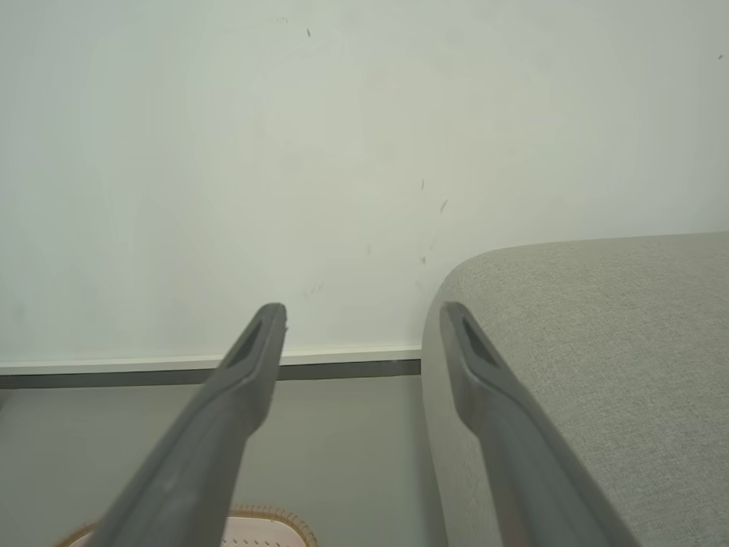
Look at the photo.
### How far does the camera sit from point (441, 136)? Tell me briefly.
In this image, the depth of point (441, 136) is roughly 56.7cm.

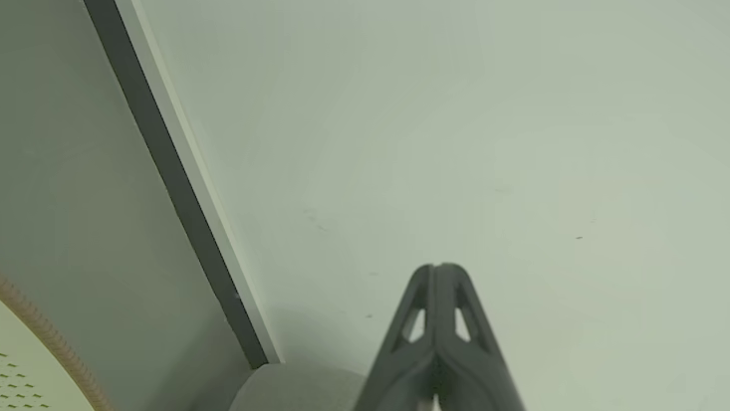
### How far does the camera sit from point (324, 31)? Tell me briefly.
In this image, the depth of point (324, 31) is roughly 58.6cm.

